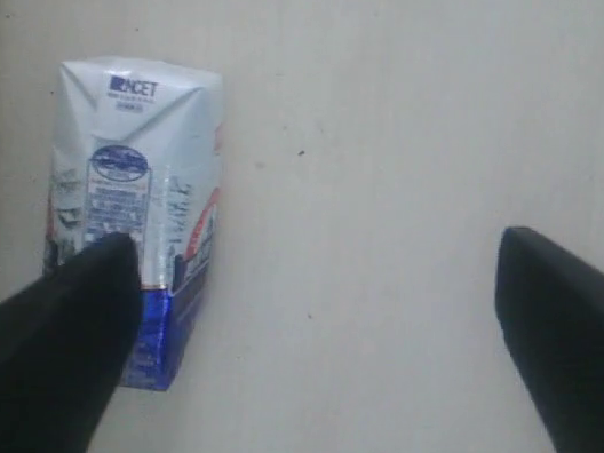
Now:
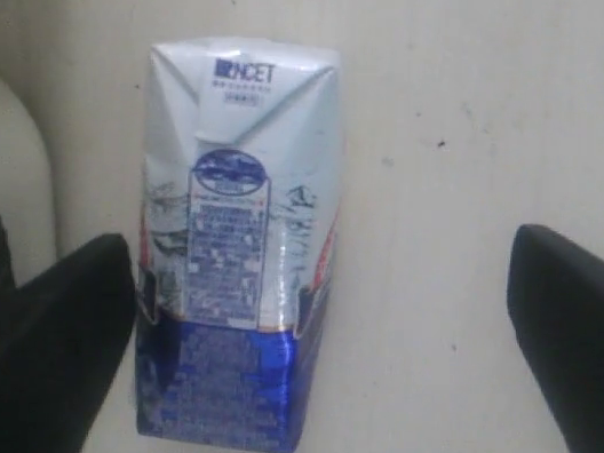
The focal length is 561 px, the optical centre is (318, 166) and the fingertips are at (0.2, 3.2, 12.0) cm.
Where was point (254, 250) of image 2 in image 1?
[138, 224]
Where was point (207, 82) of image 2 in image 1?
[103, 93]
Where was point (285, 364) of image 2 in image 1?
[162, 316]
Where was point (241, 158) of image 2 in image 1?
[129, 152]
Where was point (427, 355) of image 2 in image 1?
[290, 324]
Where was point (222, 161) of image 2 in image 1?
[114, 154]
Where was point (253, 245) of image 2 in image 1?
[136, 220]
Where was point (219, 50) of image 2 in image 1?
[114, 69]
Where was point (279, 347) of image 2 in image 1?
[157, 301]
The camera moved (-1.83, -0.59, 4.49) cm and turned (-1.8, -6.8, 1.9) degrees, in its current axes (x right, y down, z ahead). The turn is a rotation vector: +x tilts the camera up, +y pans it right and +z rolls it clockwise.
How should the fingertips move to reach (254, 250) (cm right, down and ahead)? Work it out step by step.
In image 1: (138, 224)
Lens distortion: small
Without the rotation = (138, 224) rotated by (1.8, 6.8, -1.9) degrees = (211, 209)
Shift in x = 211 - 254 = -43 px
Pixels from centre = 211 - 318 = -107 px
Depth = (focal length * move right - pixels from centre * move ahead) / shift = (561 * (-1.83) - (-107) * 4.49) / (-43) = (-1026.63 - (-480.43)) / (-43) = -546.2 / (-43) = 12.7 cm
Right of the camera = (x - centre x) * depth / focal length = (254 - 318) * 12.7 / 561 = -1.4 cm
Down from the camera = (y - centre y) * depth / focal length = (250 - 166) * 12.7 / 561 = 1.9 cm
Offset = (right, down, depth) - fingertips = (-1.4, 1.9, 12.7) - (0.2, 3.2, 12.0) = (-1.6, -1.3, 0.7) cm
Between the fingers? maybe
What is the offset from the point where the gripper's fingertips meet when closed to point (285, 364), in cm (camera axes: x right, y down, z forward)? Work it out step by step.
In image 1: (162, 316)
Lens distortion: small
Without the rotation = (162, 316) rotated by (1.8, 6.8, -1.9) degrees = (237, 298)
Shift in y = 298 - 364 = -66 px
Pixels from centre = 298 - 166 = 132 px
Depth = (focal length * move down - pixels from centre * move ahead) / shift = (561 * (-0.59) - 132 * 4.49) / (-66) = (-330.99 - 592.68) / (-66) = -923.67 / (-66) = 14.0 cm
Right of the camera = (x - centre x) * depth / focal length = (285 - 318) * 14.0 / 561 = -0.8 cm
Down from the camera = (y - centre y) * depth / focal length = (364 - 166) * 14.0 / 561 = 4.9 cm
Offset = (right, down, depth) - fingertips = (-0.8, 4.9, 14.0) - (0.2, 3.2, 12.0) = (-1.0, 1.7, 2.0) cm
Between the fingers? no
